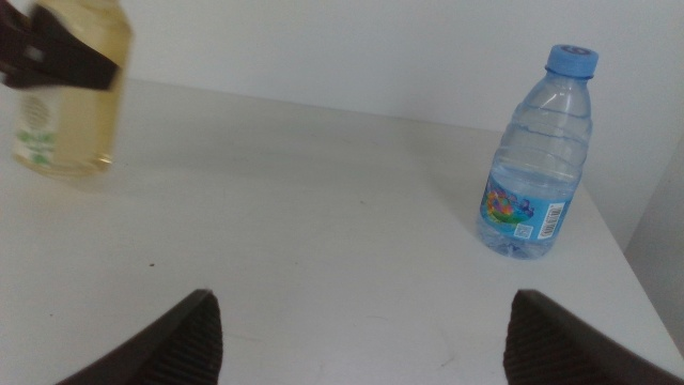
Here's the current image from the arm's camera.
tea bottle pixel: x=65, y=102
